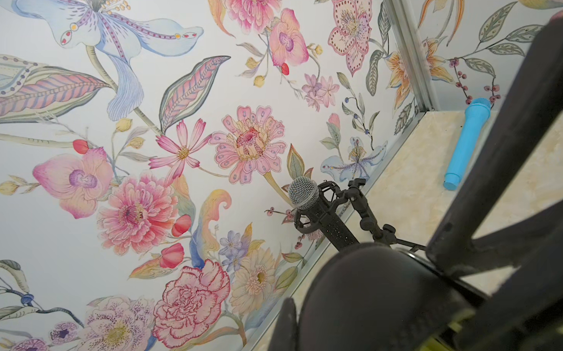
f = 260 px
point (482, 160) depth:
7.3 centimeters
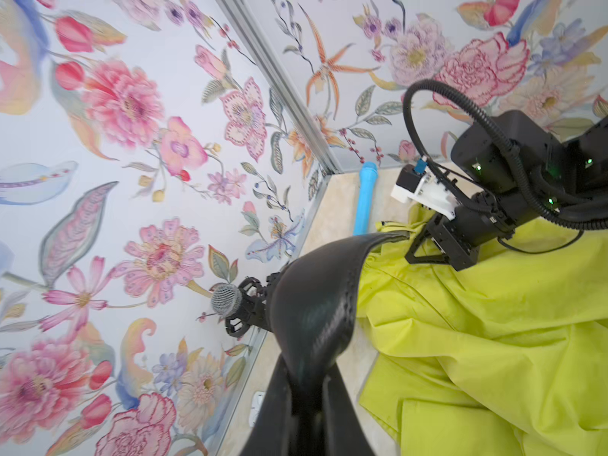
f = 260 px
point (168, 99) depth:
47.6 centimeters
